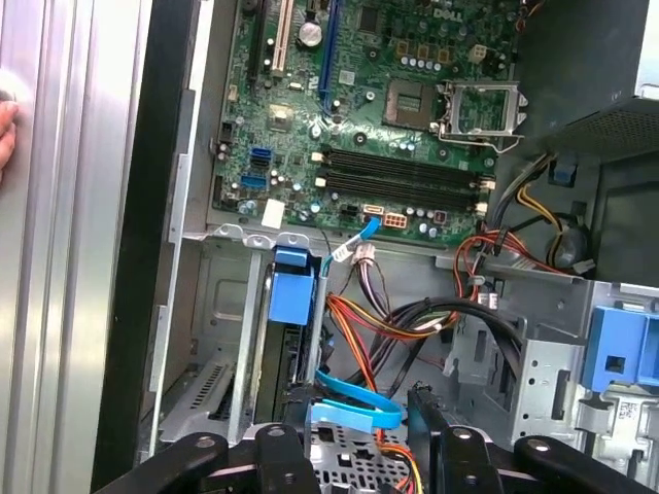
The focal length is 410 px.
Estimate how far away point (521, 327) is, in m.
0.291
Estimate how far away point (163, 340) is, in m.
0.208
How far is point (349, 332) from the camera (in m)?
0.312
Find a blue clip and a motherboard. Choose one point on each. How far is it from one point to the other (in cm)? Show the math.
Blue clip: at (387, 414), depth ≈ 21.2 cm
Motherboard: at (342, 105), depth ≈ 36.2 cm
Offset in the image plane ≈ 21.6 cm
Depth offset = 36.2 − 21.2 = 15.0 cm
Total distance = √(offset in the image plane² + depth offset²) = √(21.6² + 15.0²) = 26.3 cm
